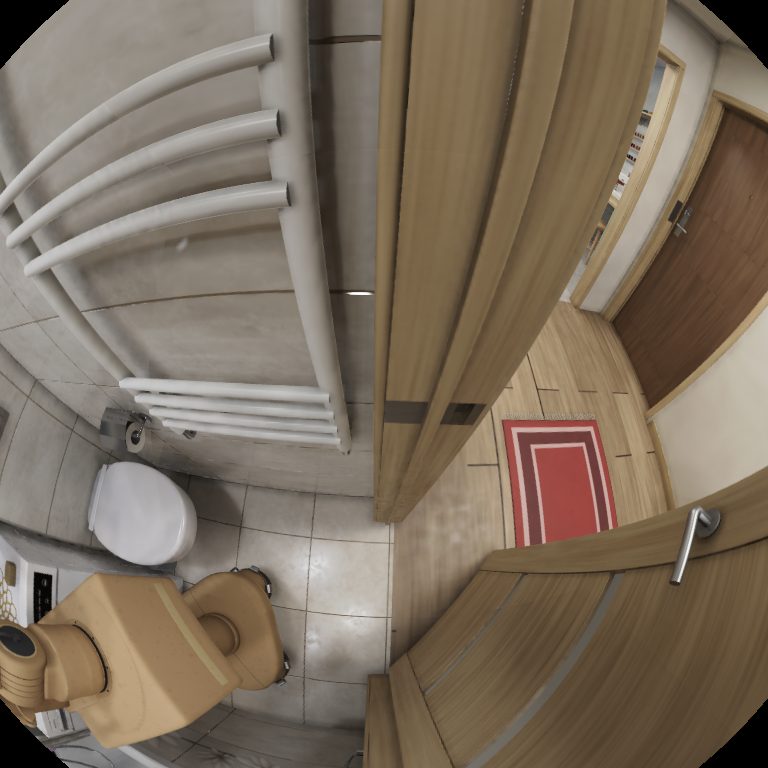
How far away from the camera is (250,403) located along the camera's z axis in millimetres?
414

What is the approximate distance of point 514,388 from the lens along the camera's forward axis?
5.180 feet

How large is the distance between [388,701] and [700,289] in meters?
2.52

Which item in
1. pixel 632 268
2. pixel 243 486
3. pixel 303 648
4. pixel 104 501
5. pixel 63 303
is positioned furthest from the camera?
pixel 632 268

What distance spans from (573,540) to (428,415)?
2.170 feet

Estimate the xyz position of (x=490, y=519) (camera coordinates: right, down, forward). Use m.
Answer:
(0.480, 0.611, 1.196)

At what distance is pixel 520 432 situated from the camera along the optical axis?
1.43m

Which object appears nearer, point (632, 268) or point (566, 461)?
point (566, 461)

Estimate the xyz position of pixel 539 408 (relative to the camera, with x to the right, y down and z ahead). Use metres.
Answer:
(0.868, 0.137, 1.513)

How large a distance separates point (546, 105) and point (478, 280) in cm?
9.6

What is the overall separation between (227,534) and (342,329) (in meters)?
1.24

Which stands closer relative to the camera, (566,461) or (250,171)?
(250,171)

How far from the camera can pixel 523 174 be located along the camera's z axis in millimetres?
94

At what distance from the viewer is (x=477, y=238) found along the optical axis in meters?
0.13

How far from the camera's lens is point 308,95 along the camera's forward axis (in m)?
0.11

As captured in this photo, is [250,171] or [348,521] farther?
[348,521]

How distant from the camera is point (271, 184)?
0.15 meters

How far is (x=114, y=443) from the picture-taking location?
57.5cm

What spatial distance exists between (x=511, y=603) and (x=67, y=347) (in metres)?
1.27

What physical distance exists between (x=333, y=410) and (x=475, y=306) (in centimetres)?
28.7

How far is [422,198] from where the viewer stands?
0.396 feet

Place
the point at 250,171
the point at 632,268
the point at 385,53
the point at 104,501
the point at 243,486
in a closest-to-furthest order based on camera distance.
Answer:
the point at 385,53, the point at 250,171, the point at 104,501, the point at 243,486, the point at 632,268

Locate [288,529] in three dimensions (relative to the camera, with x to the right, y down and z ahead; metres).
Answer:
(-0.414, 0.631, 1.147)
